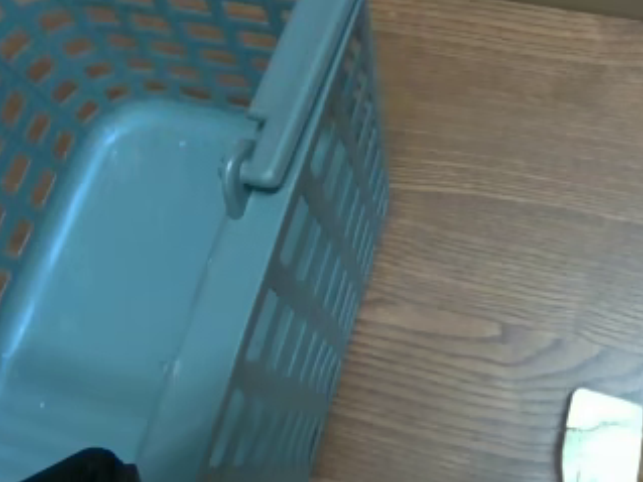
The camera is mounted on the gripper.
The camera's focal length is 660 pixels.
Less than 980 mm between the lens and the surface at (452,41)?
Yes
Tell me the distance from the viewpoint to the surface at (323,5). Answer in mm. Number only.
195
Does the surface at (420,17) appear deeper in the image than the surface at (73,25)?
Yes
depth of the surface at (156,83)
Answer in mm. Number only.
487
